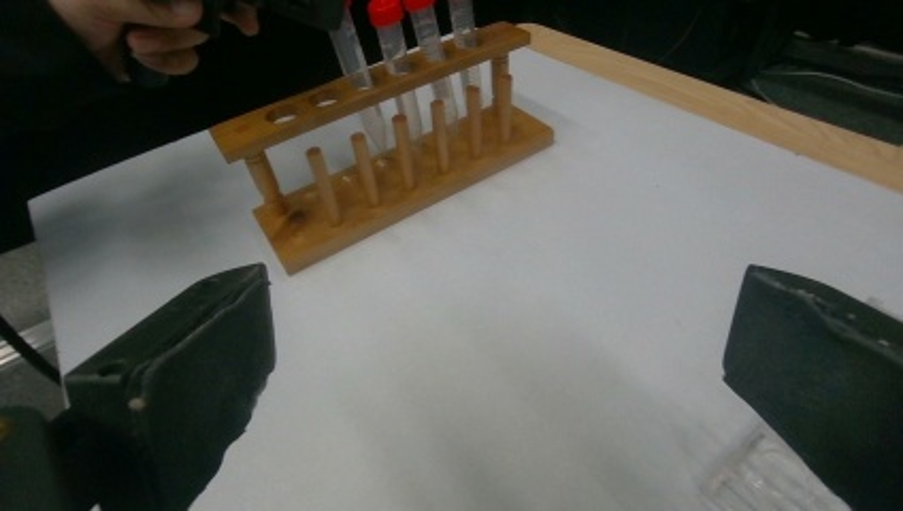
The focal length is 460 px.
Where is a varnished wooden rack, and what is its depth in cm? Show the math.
Location: (314, 218)
Edges: (263, 195), (507, 73)
Size in pixels = sqrt((507 - 263)^2 + (195 - 73)^2) = 273 px
Actual size ≈ 20.1 cm
Depth = focal length * actual size / size in pixels = 460 * 20.1 / 273 = 33.9 cm
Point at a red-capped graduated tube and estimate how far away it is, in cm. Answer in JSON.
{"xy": [427, 26], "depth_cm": 31.8}
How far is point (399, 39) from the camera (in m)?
0.306
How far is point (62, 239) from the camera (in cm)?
35.9
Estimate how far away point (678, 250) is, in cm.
30.1
